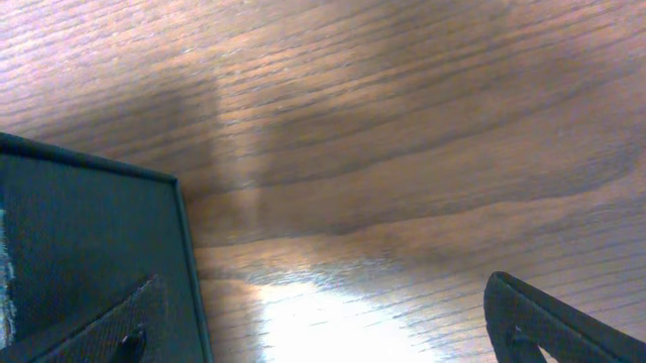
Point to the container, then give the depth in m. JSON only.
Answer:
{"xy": [92, 232], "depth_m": 0.103}

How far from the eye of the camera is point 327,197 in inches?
5.82

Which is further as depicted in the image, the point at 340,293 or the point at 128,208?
the point at 340,293

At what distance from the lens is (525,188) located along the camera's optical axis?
13.6cm

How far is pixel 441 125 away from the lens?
14.4cm

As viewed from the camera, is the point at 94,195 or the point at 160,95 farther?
the point at 160,95

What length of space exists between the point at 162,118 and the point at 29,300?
0.106 m

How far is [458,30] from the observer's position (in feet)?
0.486

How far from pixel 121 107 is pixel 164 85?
0.085 feet

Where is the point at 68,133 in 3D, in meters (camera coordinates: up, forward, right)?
(0.025, 0.173, -0.134)

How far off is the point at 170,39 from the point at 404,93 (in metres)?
0.124

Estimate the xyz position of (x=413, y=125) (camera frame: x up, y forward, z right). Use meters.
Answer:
(0.024, 0.146, 0.042)

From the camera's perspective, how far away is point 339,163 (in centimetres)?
14.9

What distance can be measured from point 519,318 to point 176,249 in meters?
0.128

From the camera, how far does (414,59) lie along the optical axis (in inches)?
5.89

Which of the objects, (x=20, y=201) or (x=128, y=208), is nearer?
(x=20, y=201)

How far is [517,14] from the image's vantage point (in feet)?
0.476

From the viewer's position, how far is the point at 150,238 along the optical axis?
12.9cm
